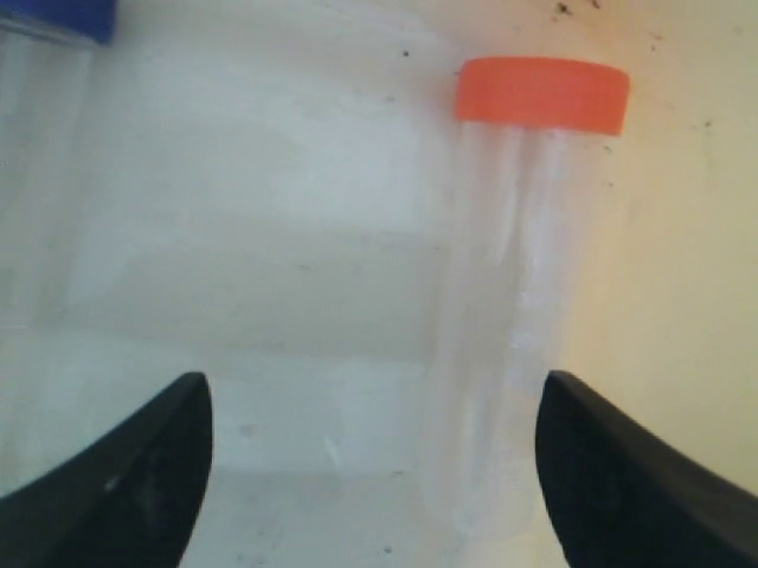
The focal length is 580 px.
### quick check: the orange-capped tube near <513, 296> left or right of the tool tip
Should be right.

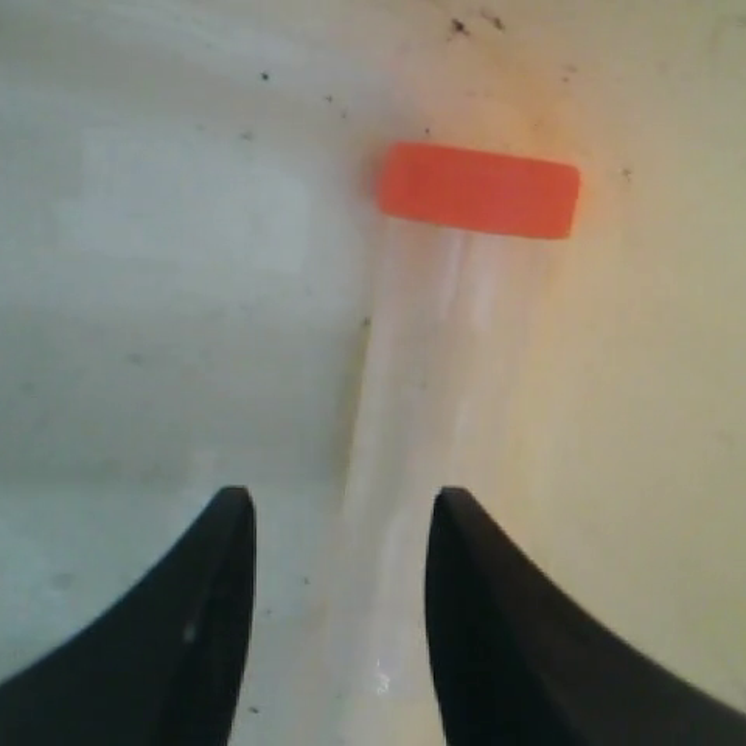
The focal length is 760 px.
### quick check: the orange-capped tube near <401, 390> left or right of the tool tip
Should be right.

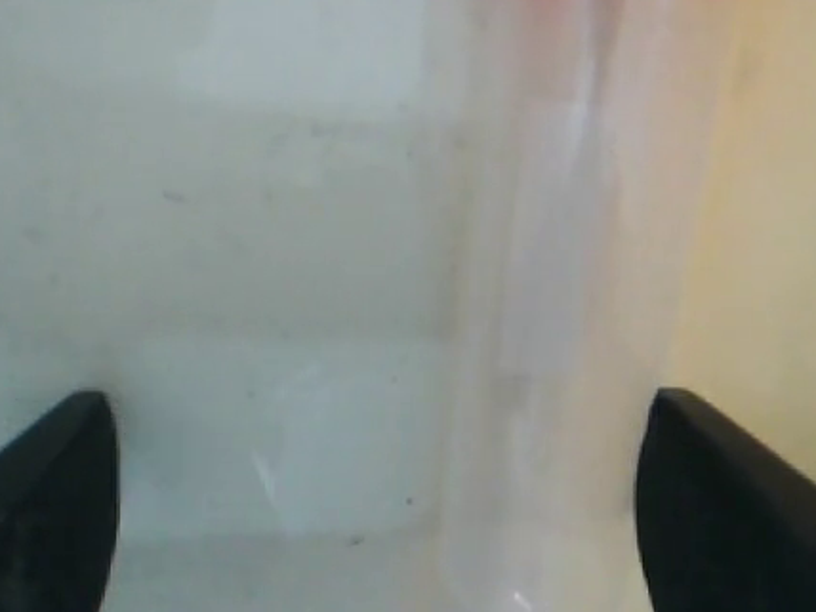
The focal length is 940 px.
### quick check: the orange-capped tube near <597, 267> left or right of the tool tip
Should be right.

